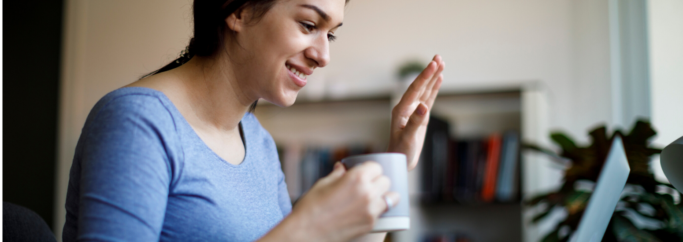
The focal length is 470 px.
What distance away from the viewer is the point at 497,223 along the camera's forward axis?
7.27ft

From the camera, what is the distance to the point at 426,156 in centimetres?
203

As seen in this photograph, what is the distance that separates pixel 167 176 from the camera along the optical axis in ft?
2.17

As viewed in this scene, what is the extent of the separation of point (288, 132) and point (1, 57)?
7.07 feet

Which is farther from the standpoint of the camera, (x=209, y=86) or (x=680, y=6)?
(x=680, y=6)

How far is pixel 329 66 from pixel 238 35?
5.94 feet

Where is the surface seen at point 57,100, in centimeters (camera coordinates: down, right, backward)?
(-12, -172, -282)

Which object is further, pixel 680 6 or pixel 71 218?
pixel 680 6

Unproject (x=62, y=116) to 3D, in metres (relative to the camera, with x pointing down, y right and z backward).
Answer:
(-0.03, -1.70, -2.84)

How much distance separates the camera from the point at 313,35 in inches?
32.9

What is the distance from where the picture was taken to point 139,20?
254cm

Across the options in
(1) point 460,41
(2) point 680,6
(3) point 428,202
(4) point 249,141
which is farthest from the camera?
(1) point 460,41

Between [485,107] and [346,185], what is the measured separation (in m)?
1.87

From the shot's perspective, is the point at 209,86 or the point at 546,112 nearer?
the point at 209,86

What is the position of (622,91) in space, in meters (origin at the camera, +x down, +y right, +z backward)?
(-0.13, 1.23, -2.04)

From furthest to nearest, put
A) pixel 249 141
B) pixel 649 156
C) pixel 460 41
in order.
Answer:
1. pixel 460 41
2. pixel 649 156
3. pixel 249 141

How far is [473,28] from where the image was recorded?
7.87ft

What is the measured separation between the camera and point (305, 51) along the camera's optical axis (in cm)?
83

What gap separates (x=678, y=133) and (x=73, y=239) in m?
1.78

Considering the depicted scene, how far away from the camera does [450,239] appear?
2.08 metres

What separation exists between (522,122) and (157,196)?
1651 mm

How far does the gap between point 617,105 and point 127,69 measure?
263 cm

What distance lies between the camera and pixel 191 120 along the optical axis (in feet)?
2.63
